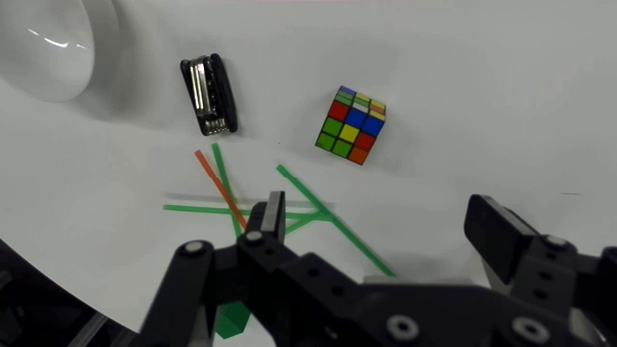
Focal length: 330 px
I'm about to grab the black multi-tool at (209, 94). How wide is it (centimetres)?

I'd say 4.6 cm.

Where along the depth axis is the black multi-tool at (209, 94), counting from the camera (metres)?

The depth is 0.366 m.

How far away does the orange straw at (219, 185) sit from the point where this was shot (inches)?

That's 17.3 in.

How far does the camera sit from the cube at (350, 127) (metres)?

Around 0.323 m.

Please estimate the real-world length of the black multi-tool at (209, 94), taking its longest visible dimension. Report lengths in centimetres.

My estimate is 8.6 cm.

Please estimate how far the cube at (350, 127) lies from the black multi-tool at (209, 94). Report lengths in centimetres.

My estimate is 16.2 cm.

